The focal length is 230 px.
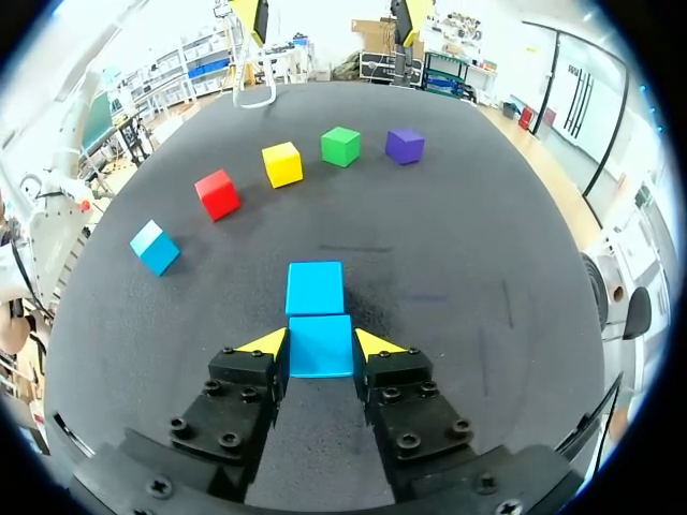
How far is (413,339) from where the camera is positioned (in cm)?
12.6

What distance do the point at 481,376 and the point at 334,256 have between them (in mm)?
136

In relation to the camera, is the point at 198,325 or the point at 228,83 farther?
the point at 228,83

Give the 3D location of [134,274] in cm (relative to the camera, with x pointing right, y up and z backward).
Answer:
(-18.4, -2.4, -15.6)

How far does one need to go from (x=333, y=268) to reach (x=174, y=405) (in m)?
0.143

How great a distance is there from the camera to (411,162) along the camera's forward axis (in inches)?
9.13

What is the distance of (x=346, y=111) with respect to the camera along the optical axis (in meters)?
0.322

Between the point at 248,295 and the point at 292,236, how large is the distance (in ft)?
0.188

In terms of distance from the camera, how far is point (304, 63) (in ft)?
7.921

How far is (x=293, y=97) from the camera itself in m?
0.381

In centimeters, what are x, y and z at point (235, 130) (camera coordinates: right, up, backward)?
(-14.6, 18.7, -30.1)

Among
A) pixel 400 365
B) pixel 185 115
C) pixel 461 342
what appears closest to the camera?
pixel 400 365

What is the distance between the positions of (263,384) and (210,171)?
253 mm

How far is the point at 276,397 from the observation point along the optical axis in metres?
0.069

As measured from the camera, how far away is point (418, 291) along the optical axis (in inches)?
5.73

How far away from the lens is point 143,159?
0.968 meters

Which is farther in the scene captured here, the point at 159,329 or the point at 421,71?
the point at 421,71

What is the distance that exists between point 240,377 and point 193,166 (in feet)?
0.925

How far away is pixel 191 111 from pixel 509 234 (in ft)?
11.378

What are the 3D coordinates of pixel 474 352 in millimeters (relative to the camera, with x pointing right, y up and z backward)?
(98, -69, -116)

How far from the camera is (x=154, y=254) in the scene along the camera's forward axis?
142 millimetres

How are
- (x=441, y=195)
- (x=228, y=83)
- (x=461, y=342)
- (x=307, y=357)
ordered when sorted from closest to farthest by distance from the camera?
1. (x=307, y=357)
2. (x=461, y=342)
3. (x=441, y=195)
4. (x=228, y=83)

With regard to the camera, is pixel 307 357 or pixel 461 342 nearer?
pixel 307 357
